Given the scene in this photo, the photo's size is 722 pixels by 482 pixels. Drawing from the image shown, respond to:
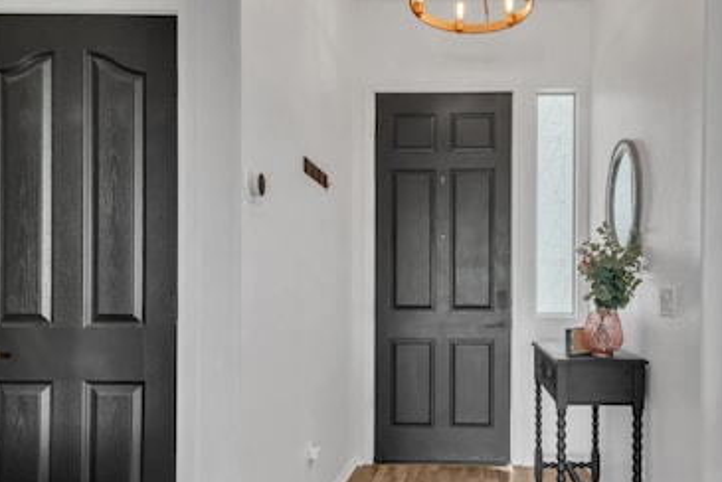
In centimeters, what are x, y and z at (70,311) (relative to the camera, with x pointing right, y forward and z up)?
(-96, 238, -25)

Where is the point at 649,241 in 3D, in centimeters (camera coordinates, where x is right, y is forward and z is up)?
(127, 277, 0)

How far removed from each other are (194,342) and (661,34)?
218 cm

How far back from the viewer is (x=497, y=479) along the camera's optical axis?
391cm

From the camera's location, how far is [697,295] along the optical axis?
2.11 meters

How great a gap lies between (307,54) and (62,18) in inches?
45.8

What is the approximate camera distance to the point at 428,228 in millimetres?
4507

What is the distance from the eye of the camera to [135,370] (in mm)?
2322

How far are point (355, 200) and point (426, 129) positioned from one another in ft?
2.24

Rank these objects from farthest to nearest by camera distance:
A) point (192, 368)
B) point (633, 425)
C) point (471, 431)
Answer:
point (471, 431), point (633, 425), point (192, 368)

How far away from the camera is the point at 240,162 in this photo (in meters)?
2.29

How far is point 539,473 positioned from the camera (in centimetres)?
373

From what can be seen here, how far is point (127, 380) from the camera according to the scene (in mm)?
2323

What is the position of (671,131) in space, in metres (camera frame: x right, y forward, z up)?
(1.21, 2.49, 0.43)

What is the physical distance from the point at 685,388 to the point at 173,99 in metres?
2.04

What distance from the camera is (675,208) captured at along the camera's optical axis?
241 centimetres

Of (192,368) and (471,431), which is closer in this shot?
(192,368)

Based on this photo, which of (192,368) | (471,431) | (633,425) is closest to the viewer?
(192,368)

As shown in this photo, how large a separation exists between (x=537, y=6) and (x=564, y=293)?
1.95 metres

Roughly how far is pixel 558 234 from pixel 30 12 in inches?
125

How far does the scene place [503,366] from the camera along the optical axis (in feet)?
14.2
